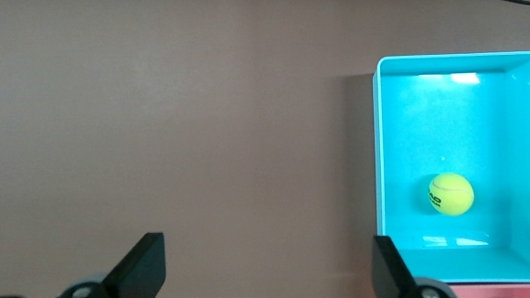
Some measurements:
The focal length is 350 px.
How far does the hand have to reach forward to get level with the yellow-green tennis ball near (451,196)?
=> About 0.349 m.
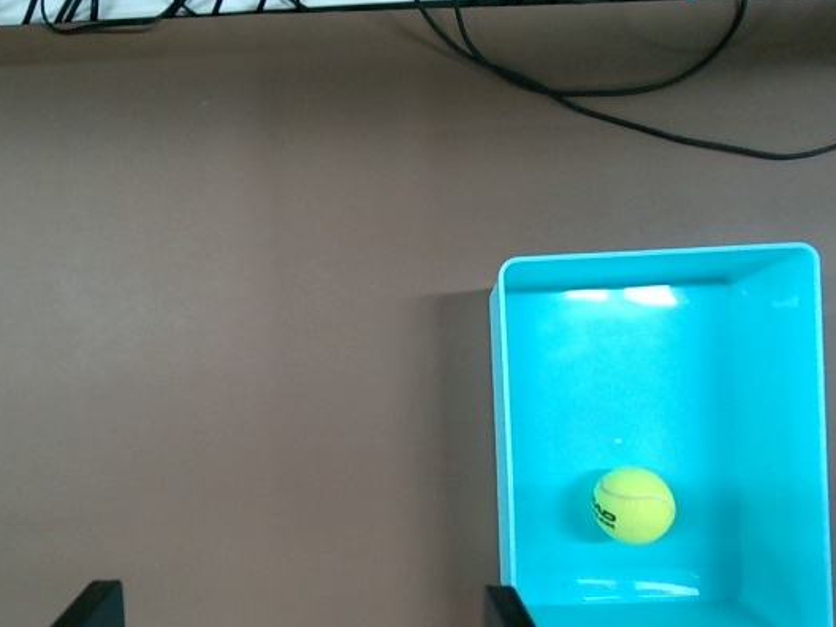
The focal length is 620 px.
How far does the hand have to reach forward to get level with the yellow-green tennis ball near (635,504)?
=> About 0.328 m.
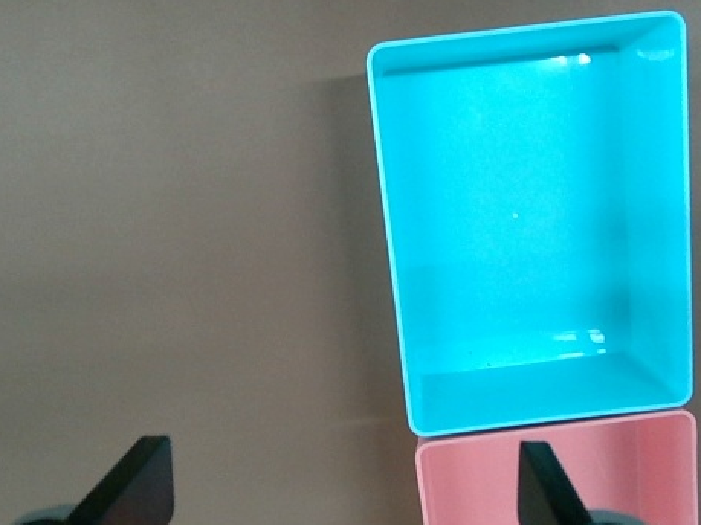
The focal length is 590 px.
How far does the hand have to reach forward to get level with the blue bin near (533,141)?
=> About 0.399 m.
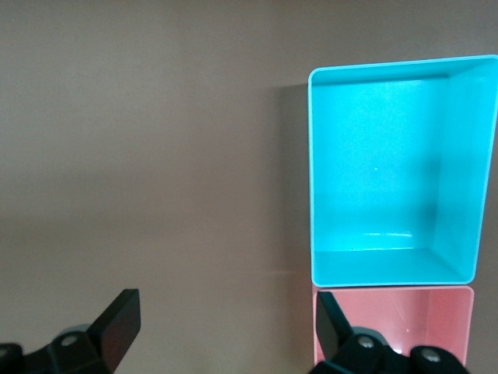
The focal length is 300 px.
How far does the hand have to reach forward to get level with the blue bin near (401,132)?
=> About 0.342 m.
